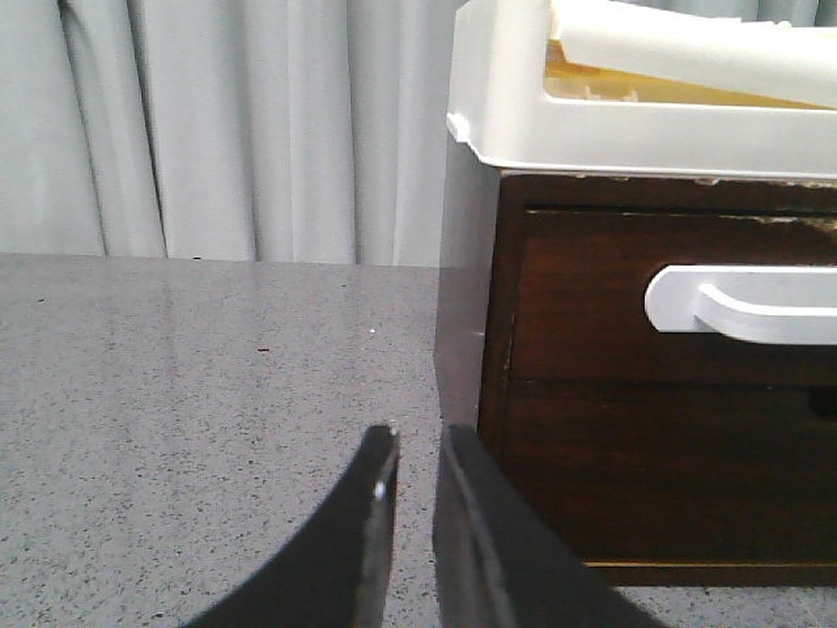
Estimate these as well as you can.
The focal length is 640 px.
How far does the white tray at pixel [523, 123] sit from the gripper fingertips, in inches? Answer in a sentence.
Distance from the claw tips to the white tray at pixel [523, 123] is estimated at 7.0 inches.

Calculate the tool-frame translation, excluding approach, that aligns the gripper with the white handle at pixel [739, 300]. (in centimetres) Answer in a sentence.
The gripper should go 13.6 centimetres to the right and 2.8 centimetres down.

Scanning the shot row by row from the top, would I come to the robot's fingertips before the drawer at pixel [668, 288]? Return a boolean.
False.

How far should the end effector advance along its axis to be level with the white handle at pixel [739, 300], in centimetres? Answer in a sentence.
Measured along the approach axis, the fingertips are short of the white handle at pixel [739, 300] by 15.3 centimetres.

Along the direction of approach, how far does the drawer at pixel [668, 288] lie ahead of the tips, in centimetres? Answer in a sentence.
In the gripper's forward direction, the gap from the tips to the drawer at pixel [668, 288] measures 15.6 centimetres.

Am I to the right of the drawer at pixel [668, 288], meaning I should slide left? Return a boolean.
false

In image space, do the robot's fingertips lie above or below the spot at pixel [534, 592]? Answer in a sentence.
The robot's fingertips appear above the spot at pixel [534, 592] in the picture.

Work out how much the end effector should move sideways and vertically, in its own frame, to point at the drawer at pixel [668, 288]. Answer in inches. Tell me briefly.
Shift 4.2 inches to the right and 0.9 inches down.

